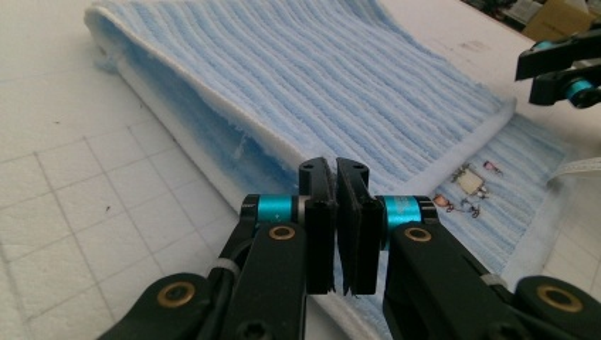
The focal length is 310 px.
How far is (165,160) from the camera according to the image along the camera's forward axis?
0.498 ft

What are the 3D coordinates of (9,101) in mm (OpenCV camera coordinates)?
(-145, -34, 152)

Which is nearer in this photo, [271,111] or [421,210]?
[421,210]

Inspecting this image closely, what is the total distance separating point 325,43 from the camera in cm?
27.8

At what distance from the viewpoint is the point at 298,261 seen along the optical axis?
0.060 metres

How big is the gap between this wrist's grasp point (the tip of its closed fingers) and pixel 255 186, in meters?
0.048

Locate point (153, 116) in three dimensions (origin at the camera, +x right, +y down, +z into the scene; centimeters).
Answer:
(-8.1, -2.9, 16.9)

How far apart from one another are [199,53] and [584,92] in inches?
10.61

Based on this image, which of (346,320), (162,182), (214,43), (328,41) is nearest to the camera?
(346,320)

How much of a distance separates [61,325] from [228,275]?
0.080m

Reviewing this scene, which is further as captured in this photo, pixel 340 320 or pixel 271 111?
pixel 271 111

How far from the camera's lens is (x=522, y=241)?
0.179 metres

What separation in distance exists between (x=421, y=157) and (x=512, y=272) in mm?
82

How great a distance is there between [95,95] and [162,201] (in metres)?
0.081

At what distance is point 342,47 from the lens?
28.3 cm

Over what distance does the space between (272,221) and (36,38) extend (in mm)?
208

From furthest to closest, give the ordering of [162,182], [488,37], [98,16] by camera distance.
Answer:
[488,37] → [98,16] → [162,182]

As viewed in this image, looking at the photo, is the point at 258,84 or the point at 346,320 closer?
the point at 346,320

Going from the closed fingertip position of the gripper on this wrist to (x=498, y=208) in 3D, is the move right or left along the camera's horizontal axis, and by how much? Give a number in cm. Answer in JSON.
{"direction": "right", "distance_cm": 11.4}

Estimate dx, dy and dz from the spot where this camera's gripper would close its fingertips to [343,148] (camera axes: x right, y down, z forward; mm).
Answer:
(17, -21, 77)

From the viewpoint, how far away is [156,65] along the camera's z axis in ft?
0.588

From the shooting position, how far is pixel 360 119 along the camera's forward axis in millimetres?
214

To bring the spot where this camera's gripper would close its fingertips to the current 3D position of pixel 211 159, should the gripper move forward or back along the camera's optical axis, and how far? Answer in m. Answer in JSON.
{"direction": "forward", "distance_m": 0.044}

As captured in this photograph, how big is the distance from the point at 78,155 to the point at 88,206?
1.19 inches

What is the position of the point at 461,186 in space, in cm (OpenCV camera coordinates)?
(10.3, 1.0, 19.7)

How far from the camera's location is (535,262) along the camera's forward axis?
0.170 metres

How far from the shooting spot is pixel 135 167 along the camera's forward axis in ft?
0.476
